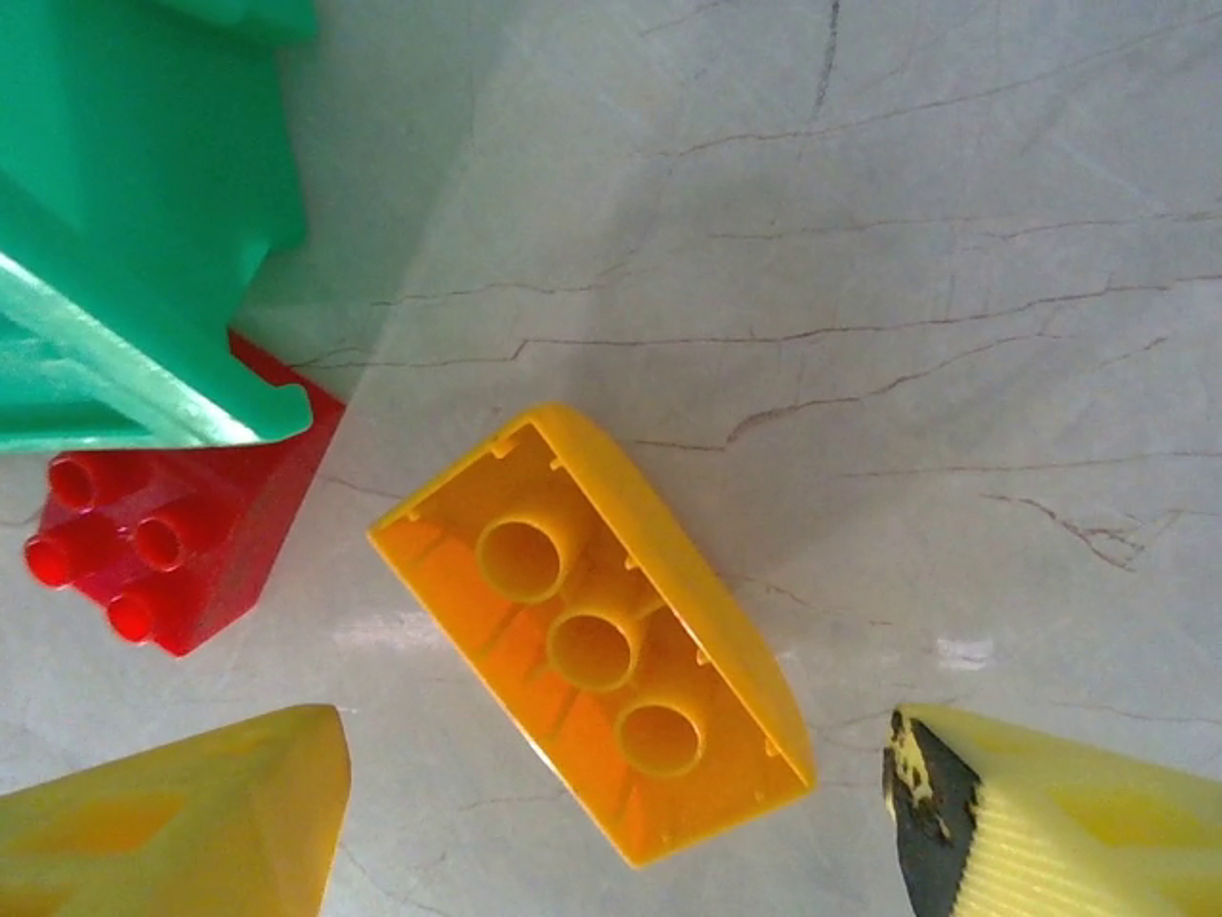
1. If the box drawn around the red lego at (167, 535) is expanded until it covers the yellow-orange lego at (541, 549) too, which vertical edge of the box stays where it was, the right or left one?
left
2. If a caption for this image read 'the red lego at (167, 535) is on the left, the yellow-orange lego at (541, 549) is on the right', would the caption contain an error?
no
